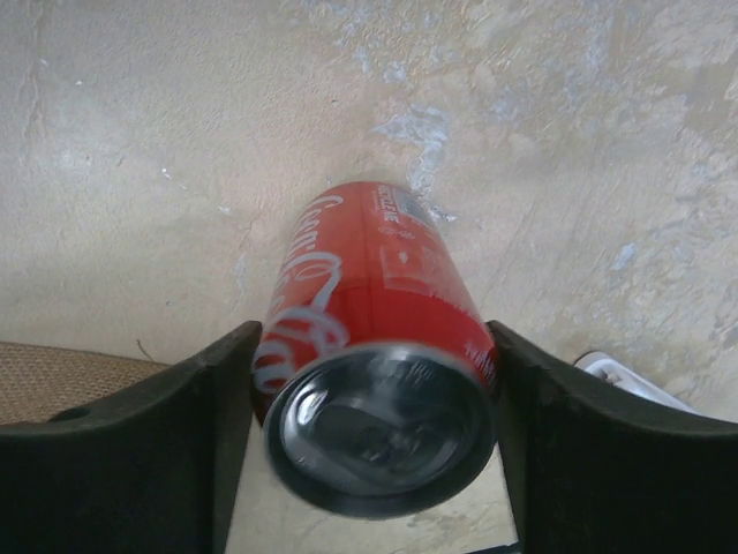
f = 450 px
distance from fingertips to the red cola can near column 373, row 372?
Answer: 5.0 centimetres
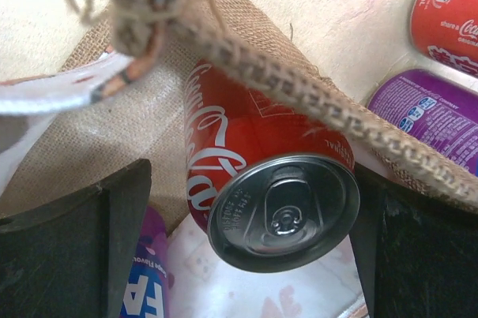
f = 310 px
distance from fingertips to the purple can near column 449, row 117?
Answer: 11.5 centimetres
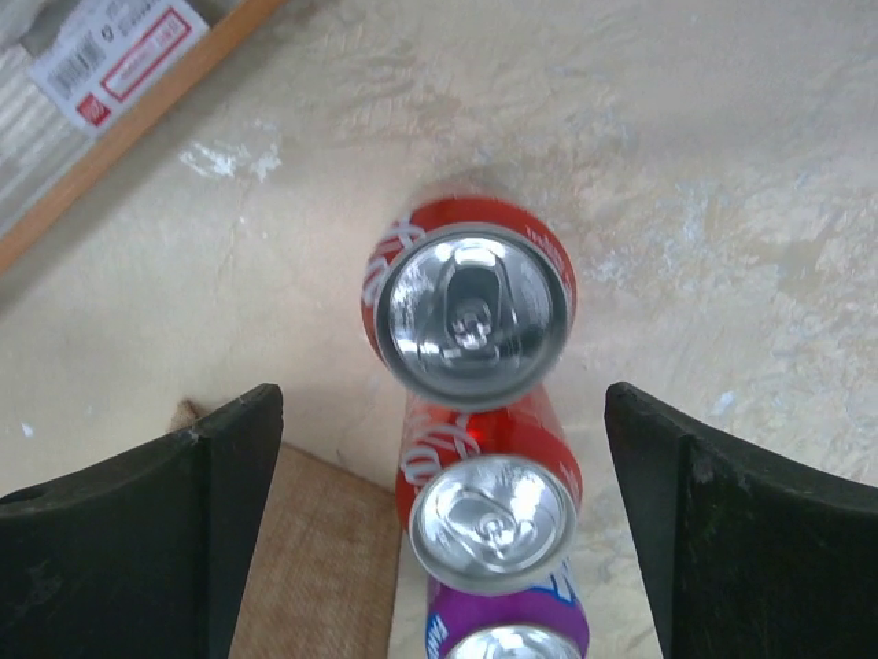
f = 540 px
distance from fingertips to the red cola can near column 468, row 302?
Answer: 2.6 centimetres
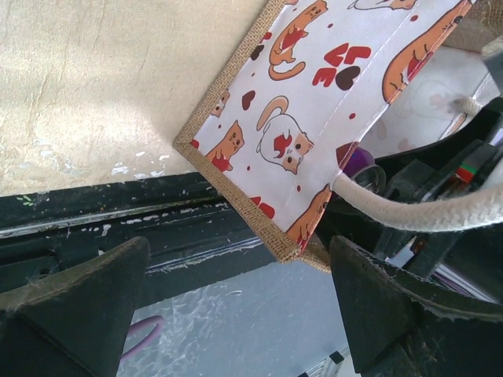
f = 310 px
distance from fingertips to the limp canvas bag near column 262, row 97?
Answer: 10.1 centimetres
